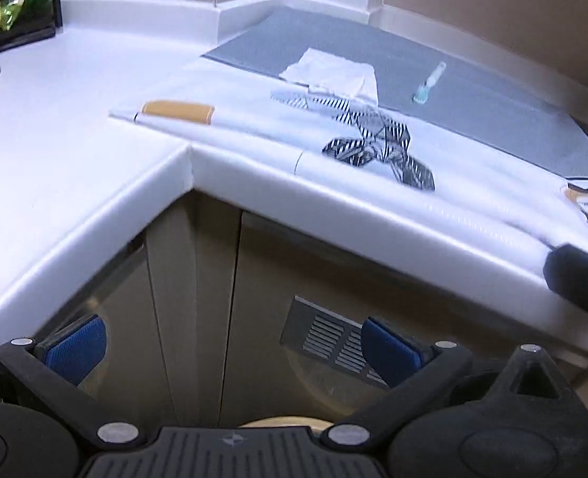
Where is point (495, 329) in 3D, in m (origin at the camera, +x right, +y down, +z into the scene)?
(0.170, 0.075, 0.294)

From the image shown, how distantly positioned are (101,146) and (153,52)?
23.1 cm

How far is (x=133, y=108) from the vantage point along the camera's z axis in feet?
0.97

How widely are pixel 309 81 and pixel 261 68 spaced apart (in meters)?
0.06

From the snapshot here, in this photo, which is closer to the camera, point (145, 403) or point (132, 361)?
point (132, 361)

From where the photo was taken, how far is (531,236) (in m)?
0.24

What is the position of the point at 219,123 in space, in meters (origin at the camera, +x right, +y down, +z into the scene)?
(-0.054, -0.085, 0.281)

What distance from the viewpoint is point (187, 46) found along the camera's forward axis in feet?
1.48

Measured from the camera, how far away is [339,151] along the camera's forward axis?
268mm

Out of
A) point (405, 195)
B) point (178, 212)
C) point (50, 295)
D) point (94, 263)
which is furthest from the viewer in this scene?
point (178, 212)

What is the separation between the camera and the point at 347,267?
32.0 cm

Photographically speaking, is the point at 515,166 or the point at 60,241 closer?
the point at 60,241

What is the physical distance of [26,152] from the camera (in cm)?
24.9

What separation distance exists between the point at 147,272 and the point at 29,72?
30.6 centimetres

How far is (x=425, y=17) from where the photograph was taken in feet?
2.11

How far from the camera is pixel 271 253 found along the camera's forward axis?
346 millimetres

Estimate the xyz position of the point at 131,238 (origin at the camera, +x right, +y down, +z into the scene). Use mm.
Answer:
(-110, 0, 254)

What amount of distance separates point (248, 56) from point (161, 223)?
0.748 feet

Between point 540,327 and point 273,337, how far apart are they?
0.905 feet

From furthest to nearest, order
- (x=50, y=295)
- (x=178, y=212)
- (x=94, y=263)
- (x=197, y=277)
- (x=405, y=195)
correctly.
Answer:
(x=197, y=277), (x=178, y=212), (x=405, y=195), (x=94, y=263), (x=50, y=295)

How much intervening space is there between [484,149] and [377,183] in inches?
6.43

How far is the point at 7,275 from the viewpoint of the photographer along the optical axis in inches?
6.65

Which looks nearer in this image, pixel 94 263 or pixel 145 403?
pixel 94 263
